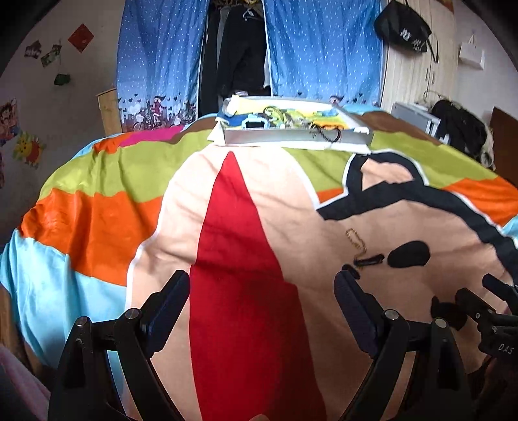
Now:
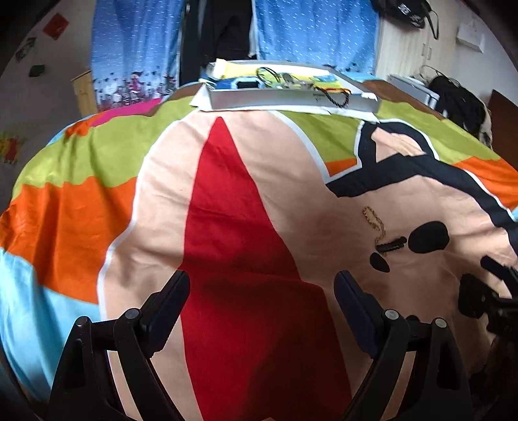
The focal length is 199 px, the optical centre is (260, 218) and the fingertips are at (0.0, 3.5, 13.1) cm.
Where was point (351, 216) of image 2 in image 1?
[335, 236]
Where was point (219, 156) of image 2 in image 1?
[229, 184]
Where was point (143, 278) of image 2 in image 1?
[165, 270]
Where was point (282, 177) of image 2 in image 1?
[279, 203]
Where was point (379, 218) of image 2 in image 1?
[361, 238]
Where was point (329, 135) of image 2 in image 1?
[321, 168]
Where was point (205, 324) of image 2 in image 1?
[209, 318]
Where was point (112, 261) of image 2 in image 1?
[141, 256]
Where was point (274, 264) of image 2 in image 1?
[267, 272]
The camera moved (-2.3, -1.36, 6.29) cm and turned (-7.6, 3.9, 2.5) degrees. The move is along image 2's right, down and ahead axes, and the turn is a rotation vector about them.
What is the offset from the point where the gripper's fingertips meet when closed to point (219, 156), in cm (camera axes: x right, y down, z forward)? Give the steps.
Match in image 1: (229, 184)
Lens distortion: small
Corrected for the turn = (229, 184) rotated by (7.6, -3.9, -2.5) degrees = (212, 157)
Parallax in x = 212 - 219 = -7 px, too small to triangulate
Depth ~ 26.4 cm
Right of the camera ~ -5.7 cm
Down from the camera ~ -8.5 cm
From the fingertips = (right, down, depth) - fingertips = (-5.7, -8.5, 26.4) - (0.0, 3.5, 13.1) = (-5.7, -12.0, 13.3) cm
Between the fingers? no
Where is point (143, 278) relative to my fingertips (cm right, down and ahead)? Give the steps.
Match in image 1: (165, 270)
Lens distortion: significant, but it mostly cancels in the depth
Corrected for the turn = (165, 270) rotated by (7.6, -3.9, -2.5) degrees = (152, 248)
Parallax in y = 248 - 278 = -30 px
Pixels from centre = 248 - 218 = 30 px
Depth = (focal length * move down - pixels from centre * move ahead) / parallax = (199 * (-1.36) - 30 * 6.29) / (-30) = (-270.64 - 188.7) / (-30) = -459.34 / (-30) = 15.3 cm
Right of the camera ~ -10.6 cm
Down from the camera ~ 5.5 cm
From the fingertips = (right, down, depth) - fingertips = (-10.6, 5.5, 15.3) - (0.0, 3.5, 13.1) = (-10.6, 2.0, 2.2) cm
Between the fingers? no
